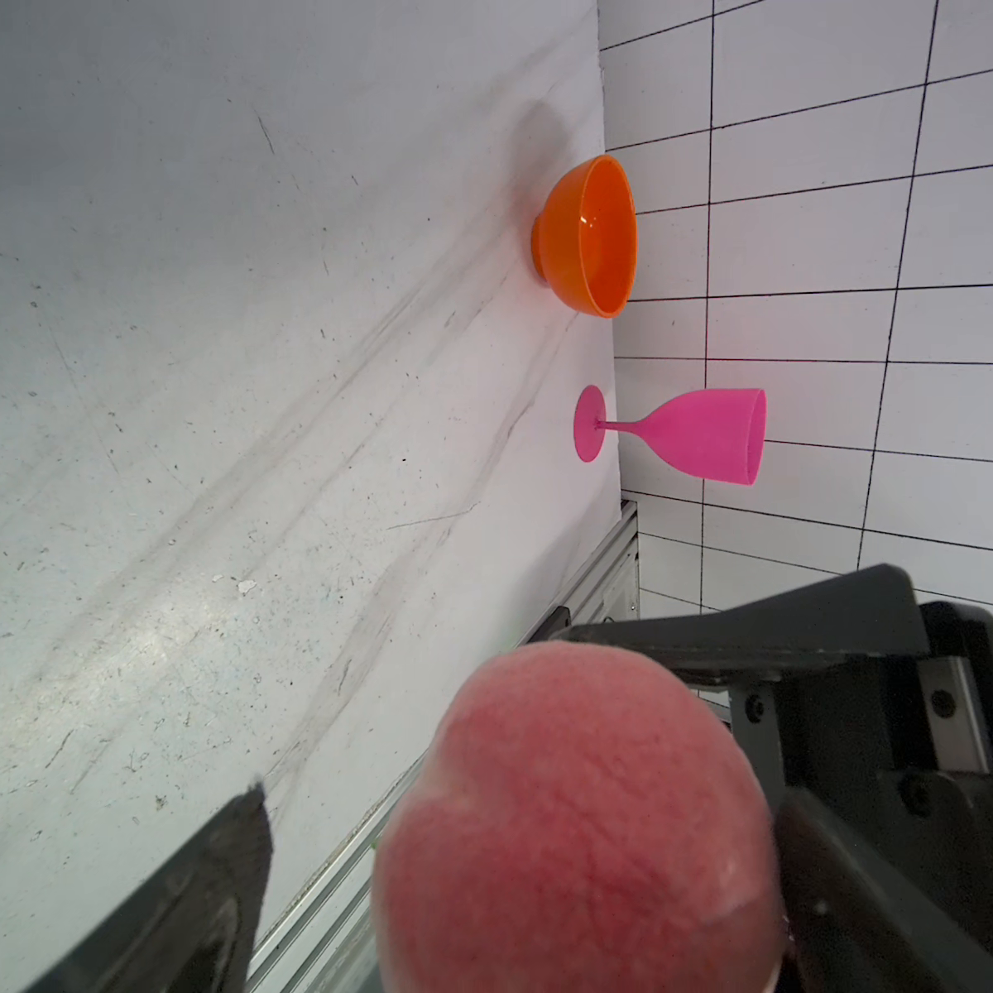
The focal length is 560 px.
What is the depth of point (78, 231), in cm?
20.4
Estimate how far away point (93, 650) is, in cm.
22.5
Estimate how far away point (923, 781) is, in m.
0.121
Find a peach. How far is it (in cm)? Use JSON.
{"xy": [578, 842], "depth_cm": 7.4}
